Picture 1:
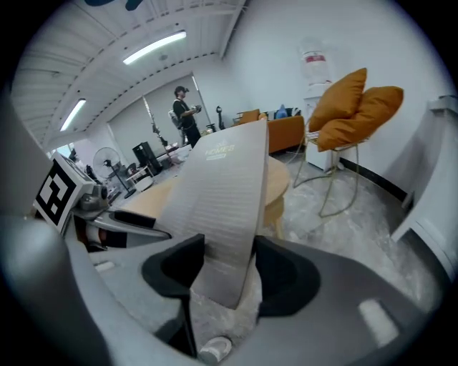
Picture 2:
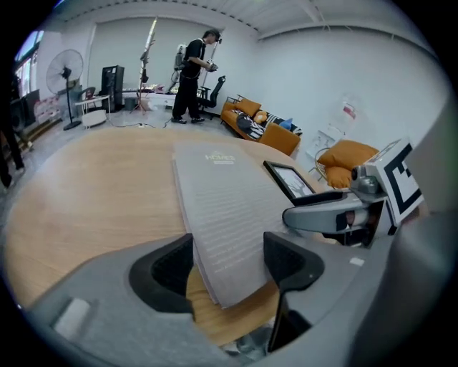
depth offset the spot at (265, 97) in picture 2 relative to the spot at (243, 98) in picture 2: -0.37 m
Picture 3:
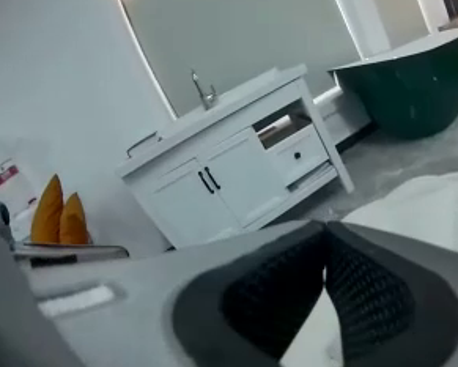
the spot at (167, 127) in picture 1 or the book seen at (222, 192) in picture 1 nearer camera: the book seen at (222, 192) in picture 1
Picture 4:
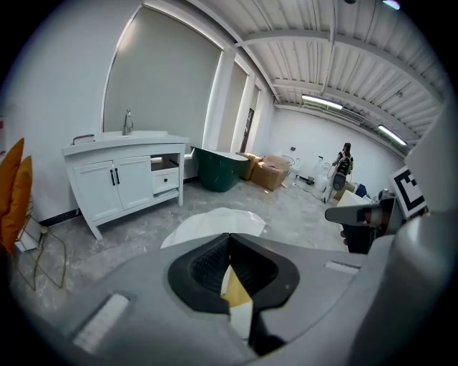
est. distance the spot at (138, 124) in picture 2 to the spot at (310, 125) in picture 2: 2.82 m
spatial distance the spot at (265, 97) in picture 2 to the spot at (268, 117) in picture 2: 0.67 m
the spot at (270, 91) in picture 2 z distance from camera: 2.03 m
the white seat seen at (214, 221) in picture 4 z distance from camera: 0.78 m
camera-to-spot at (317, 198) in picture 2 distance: 0.17 m
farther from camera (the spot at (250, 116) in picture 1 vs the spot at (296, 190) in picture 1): the spot at (250, 116) in picture 1
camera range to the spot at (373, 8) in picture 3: 1.21 m
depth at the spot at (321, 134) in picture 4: 2.85 m
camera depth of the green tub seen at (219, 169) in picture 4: 1.38 m
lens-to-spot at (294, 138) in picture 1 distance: 1.48 m
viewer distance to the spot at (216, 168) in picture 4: 1.37 m
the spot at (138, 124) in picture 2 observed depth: 1.37 m
